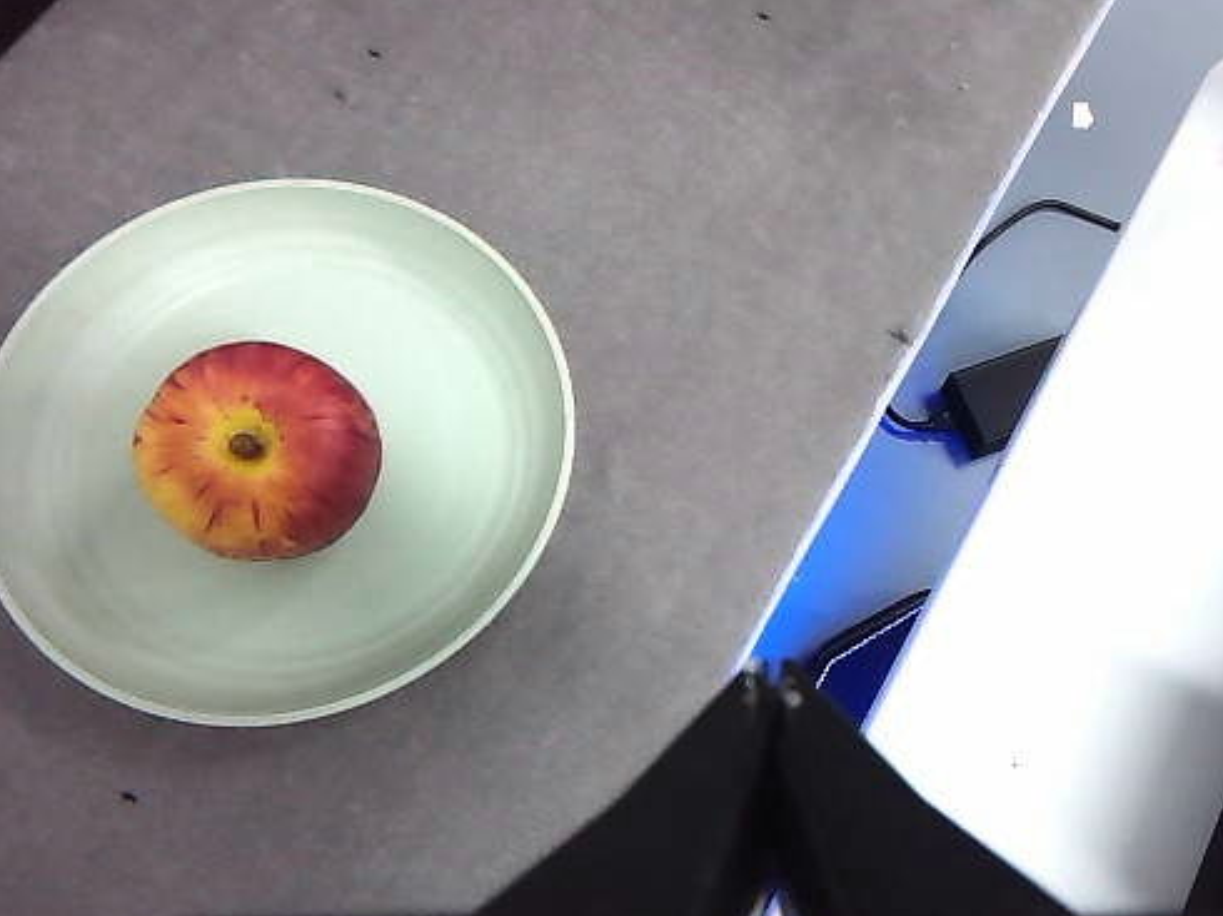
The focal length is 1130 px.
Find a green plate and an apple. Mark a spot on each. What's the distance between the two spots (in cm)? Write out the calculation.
Green plate: at (355, 275), depth ≈ 43.2 cm
Apple: at (255, 450), depth ≈ 34.3 cm
Offset across the image ≈ 6.8 cm
Depth offset = 43.2 − 34.3 = 8.9 cm
Distance = √(offset across the image² + depth offset²) = √(6.8² + 8.9²) = 11.2 cm
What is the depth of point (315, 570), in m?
0.399
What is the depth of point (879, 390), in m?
0.448
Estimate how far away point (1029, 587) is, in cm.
42.6
